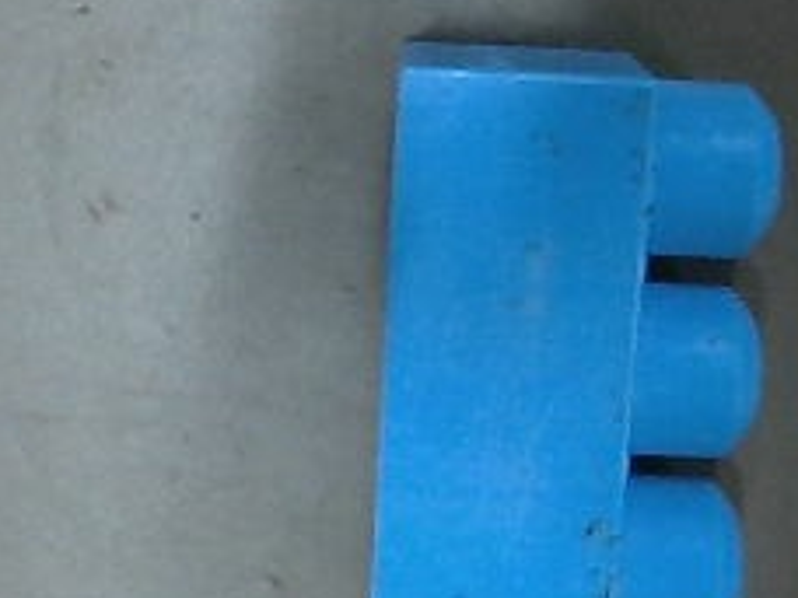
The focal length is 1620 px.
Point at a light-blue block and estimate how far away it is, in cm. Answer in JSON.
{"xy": [544, 368], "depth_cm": 22.5}
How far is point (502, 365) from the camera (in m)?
0.225
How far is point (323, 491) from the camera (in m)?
0.274
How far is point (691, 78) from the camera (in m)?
0.259
